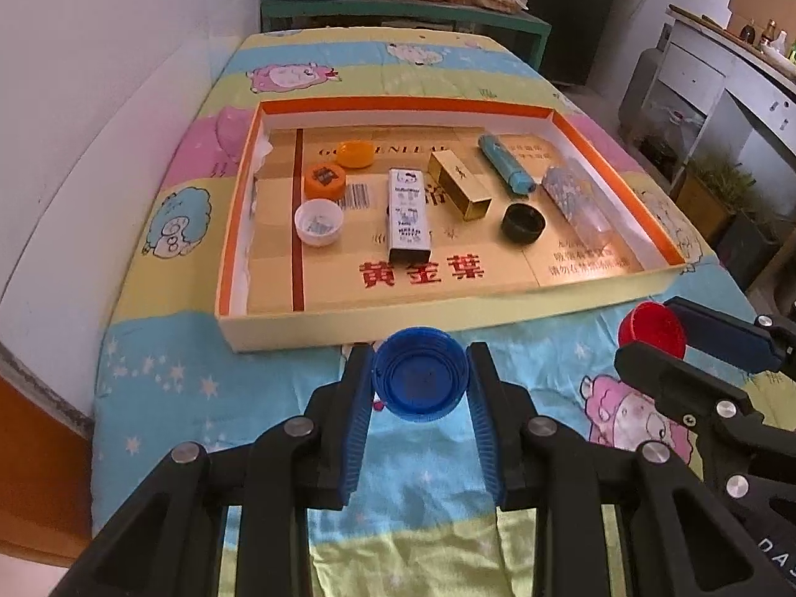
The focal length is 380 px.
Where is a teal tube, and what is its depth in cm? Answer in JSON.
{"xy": [506, 164], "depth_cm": 30.2}
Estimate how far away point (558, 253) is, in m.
0.262
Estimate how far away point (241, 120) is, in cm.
33.4
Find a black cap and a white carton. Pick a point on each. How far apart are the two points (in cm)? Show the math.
Black cap: pixel (524, 222), depth: about 26.7 cm
White carton: pixel (408, 217), depth: about 24.3 cm
Difference across the image: about 8.2 cm
Depth difference = 26.7 - 24.3 = 2.4 cm
Distance = sqrt(difference across the image^2 + depth difference^2) = sqrt(8.2^2 + 2.4^2) = 8.5 cm
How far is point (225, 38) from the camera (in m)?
0.463
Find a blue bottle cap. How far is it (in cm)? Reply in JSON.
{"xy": [420, 379], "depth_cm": 11.8}
